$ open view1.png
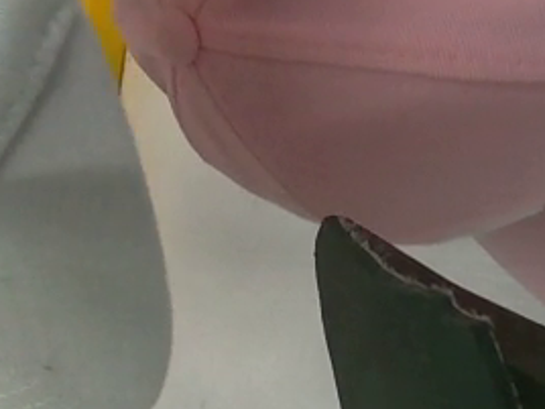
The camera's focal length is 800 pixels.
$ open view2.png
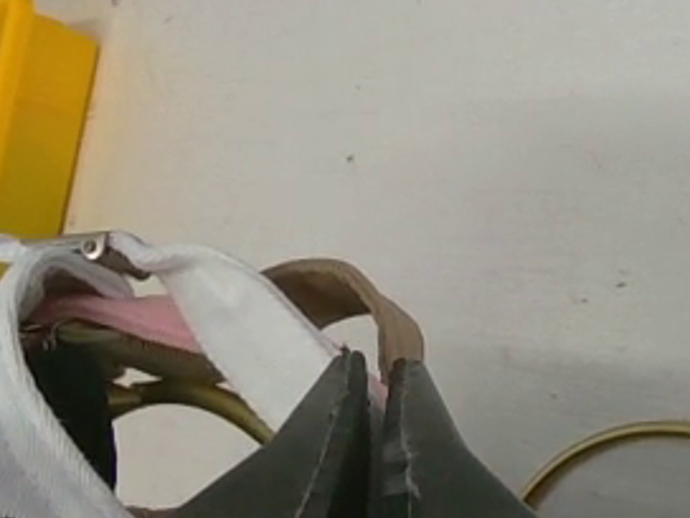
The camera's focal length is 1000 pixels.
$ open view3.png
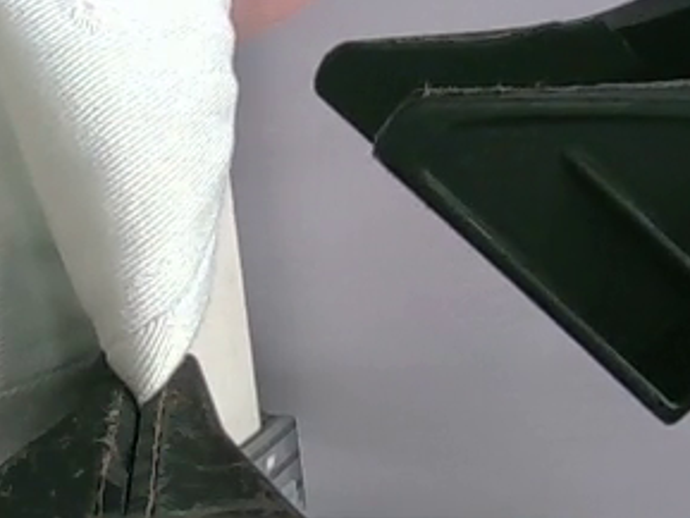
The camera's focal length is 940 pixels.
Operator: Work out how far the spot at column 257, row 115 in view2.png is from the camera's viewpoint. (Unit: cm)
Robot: It's about 49.9 centimetres away.
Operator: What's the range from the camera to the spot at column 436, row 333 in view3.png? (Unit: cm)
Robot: Looks like 84.1 centimetres.
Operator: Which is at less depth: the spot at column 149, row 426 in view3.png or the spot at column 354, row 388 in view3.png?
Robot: That's the spot at column 149, row 426 in view3.png.
